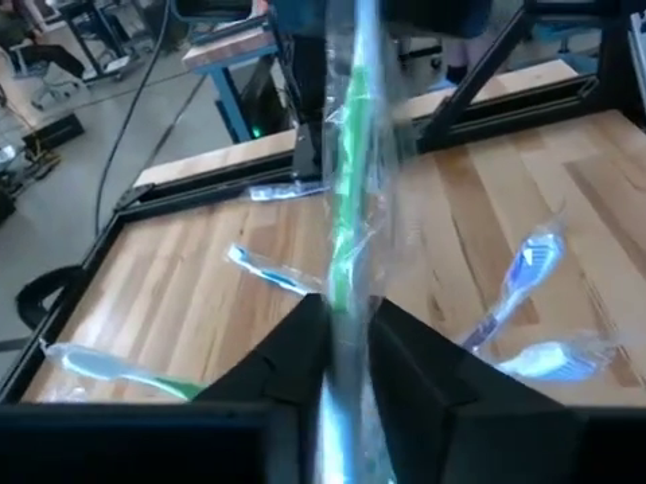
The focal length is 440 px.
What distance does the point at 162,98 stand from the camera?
4.610m

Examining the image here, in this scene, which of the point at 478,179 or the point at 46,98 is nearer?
the point at 478,179

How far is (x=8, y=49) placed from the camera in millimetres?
3983

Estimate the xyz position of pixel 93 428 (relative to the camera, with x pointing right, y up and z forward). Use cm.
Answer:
(-1.8, -1.5, 3.3)

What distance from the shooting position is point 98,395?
444mm

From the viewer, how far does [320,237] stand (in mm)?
542

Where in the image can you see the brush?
(349, 160)

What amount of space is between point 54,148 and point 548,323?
478.8cm

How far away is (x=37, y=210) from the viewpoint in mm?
3235

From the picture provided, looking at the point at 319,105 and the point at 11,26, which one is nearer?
the point at 319,105

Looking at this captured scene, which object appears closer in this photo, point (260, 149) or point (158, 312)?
point (158, 312)

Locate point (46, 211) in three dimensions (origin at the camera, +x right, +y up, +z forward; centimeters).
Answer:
(-208.0, 22.8, 316.1)

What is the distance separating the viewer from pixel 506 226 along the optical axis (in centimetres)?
46.8

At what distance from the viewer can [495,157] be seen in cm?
57.0

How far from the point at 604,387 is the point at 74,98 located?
5464 millimetres

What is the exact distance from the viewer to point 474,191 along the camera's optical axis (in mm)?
528

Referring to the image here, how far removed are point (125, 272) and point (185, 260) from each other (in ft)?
0.312

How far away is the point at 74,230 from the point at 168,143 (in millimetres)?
1080
